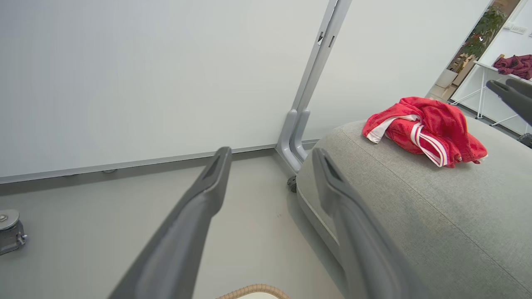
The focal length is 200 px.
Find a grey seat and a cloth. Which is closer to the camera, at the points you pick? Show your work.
Grey seat: pixel (453, 213), depth ≈ 33.8 cm
Cloth: pixel (422, 123), depth ≈ 42.0 cm
Comparison: 33.8 < 42.0
Answer: grey seat
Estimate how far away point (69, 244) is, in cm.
44.1
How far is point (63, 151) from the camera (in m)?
0.480
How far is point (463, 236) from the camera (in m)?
0.316
